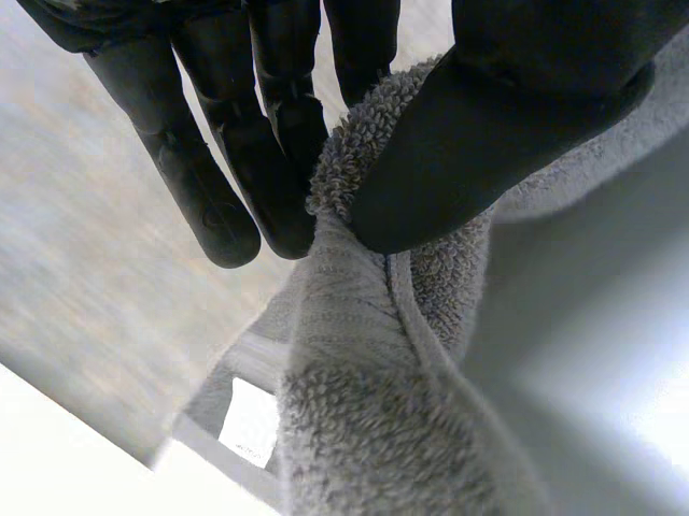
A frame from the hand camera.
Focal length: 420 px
[request] What's the range from the camera to pixel (123, 280)? Answer in a sentence.
[reply] From the lens, pixel (123, 280) is about 57.2 cm away.
[request] How far is pixel (47, 123) from me, looking through this camera? Answer in a sentence.
[reply] The camera sees pixel (47, 123) at a depth of 53.0 cm.
[request] What's the depth to pixel (115, 485)? Answer in a sentence.
[reply] In this image, the depth of pixel (115, 485) is roughly 51.0 cm.
